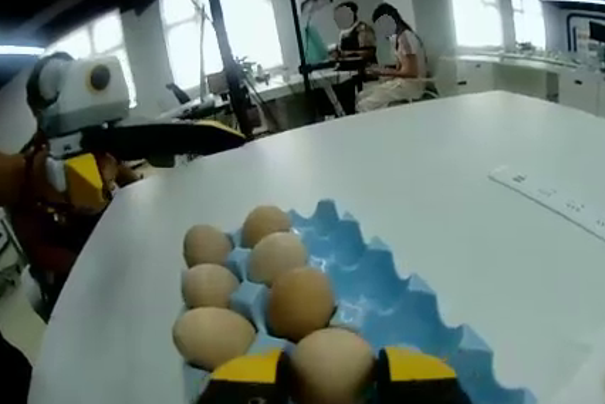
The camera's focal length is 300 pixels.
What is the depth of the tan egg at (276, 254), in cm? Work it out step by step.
Actual size: about 4.1 cm
Opposite edges: (247, 272), (301, 241)
Size in pixels = sqrt((301 - 247)^2 + (272 - 241)^2) = 62 px
Distance from the camera = focal length * actual size / size in pixels = 300 * 4.1 / 62 = 19.8 cm
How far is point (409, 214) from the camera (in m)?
0.290
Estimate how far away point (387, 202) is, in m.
0.316
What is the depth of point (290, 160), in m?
0.484
